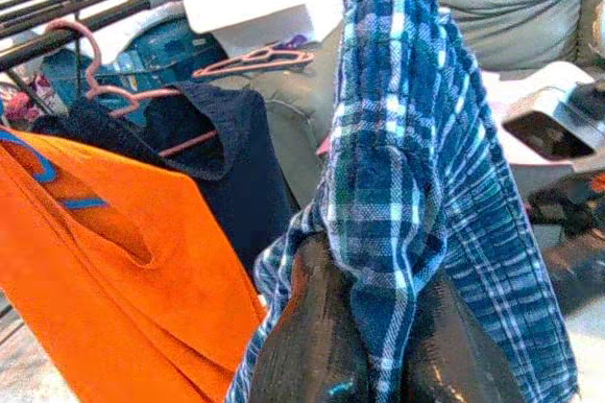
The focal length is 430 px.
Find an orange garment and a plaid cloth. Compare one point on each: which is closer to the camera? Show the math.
Orange garment: pixel (132, 290), depth ≈ 54.7 cm
Plaid cloth: pixel (415, 196), depth ≈ 6.6 cm
Compare the depths: 6.6 < 54.7
Answer: plaid cloth
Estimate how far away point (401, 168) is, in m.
0.066
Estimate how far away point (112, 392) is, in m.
0.599
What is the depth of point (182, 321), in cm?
58.6
